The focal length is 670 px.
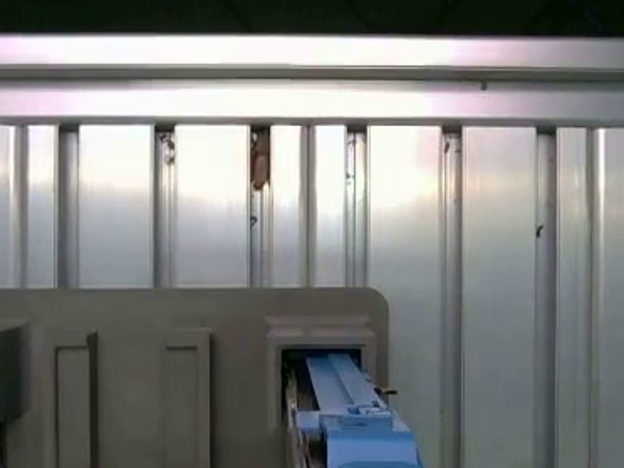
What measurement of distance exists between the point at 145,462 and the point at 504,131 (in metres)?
0.20

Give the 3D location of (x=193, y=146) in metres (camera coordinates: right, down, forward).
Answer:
(-0.049, -0.036, 0.278)

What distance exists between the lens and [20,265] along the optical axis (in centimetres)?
27.6

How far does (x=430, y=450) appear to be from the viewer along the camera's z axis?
27.4cm

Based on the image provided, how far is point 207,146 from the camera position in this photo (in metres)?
0.28

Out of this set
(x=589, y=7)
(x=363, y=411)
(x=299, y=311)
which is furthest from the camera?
(x=589, y=7)

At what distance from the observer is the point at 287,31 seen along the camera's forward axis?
111.5 centimetres

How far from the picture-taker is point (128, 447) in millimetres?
264

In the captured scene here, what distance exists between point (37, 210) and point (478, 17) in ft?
3.24

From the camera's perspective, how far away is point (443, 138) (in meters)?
0.28

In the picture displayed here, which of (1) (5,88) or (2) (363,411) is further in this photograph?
(1) (5,88)

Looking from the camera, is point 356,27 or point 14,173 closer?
point 14,173

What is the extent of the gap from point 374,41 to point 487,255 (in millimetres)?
101

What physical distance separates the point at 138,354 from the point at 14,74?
12.9 cm

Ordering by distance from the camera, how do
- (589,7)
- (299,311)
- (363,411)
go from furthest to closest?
(589,7)
(299,311)
(363,411)

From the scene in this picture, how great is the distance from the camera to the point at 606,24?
111.2 cm

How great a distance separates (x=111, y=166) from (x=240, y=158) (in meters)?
0.05

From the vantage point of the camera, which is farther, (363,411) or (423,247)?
(423,247)

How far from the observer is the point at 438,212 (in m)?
0.28

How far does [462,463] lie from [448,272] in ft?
0.26

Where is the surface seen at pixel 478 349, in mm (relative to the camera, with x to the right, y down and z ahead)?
(70, 49, 277)

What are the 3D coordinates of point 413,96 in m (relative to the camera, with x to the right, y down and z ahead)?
(0.042, -0.057, 0.280)

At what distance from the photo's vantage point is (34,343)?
264 mm
